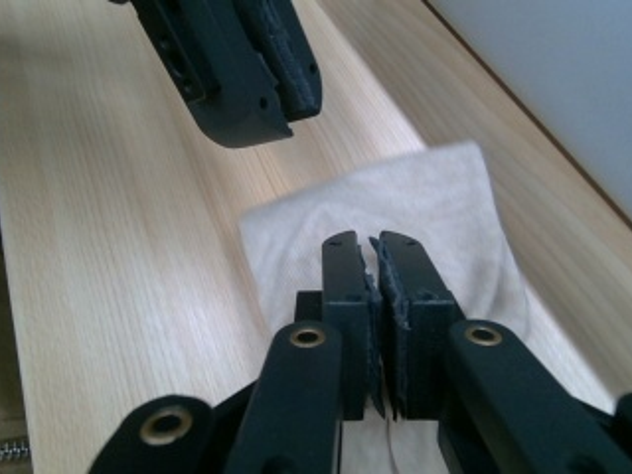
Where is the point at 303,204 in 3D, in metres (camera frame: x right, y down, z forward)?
(-0.005, -0.013, 0.170)

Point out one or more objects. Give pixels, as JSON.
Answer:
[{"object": "cloth", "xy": [437, 198]}]

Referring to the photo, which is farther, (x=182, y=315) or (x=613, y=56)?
(x=182, y=315)

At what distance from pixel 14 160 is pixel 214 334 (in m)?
0.131

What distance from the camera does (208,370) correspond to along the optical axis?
0.487 feet

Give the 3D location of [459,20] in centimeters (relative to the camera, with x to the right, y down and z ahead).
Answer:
(6.4, -9.7, 19.0)

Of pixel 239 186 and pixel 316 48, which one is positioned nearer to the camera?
pixel 239 186

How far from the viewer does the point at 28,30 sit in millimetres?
238

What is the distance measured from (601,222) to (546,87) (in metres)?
0.054

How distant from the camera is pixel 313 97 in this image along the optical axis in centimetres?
11.4

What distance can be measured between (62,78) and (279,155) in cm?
12.6

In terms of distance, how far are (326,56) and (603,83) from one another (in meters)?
0.120

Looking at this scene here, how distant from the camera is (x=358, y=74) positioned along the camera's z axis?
0.198 meters

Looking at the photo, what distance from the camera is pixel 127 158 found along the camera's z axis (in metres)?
0.192

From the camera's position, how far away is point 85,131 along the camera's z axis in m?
0.202

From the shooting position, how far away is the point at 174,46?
95mm

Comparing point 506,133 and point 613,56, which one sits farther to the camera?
point 506,133

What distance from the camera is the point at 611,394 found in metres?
0.131
